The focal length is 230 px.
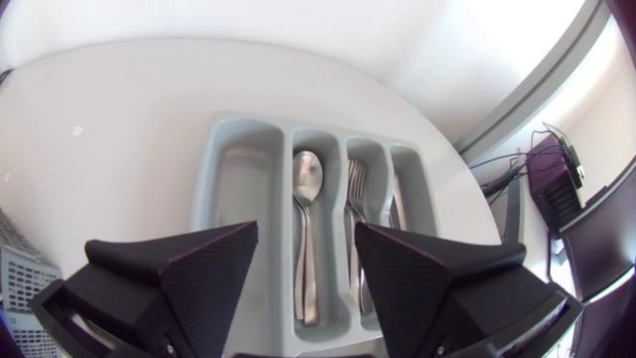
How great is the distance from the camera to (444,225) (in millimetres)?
327

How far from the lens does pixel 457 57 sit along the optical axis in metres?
0.461

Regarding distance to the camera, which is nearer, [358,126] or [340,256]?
[340,256]

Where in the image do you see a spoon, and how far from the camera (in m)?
[305,179], 0.266 m

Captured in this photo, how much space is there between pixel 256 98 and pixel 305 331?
0.324 meters

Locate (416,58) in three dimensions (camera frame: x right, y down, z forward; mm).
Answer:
(275, -279, 481)

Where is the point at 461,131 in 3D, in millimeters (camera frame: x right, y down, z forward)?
(619, -145, 760)

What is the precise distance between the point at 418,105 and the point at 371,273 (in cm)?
67.6

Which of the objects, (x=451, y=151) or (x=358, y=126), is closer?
(x=358, y=126)

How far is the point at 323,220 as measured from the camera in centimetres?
25.9

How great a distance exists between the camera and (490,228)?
366mm

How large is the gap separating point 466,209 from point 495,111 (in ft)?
0.736

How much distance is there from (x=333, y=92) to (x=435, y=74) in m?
0.355

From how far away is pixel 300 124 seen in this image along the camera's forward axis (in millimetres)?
255

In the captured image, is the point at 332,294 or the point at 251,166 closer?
the point at 332,294

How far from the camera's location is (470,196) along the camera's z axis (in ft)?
1.272

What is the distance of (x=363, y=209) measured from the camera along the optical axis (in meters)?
0.283

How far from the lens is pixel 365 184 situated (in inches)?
11.74
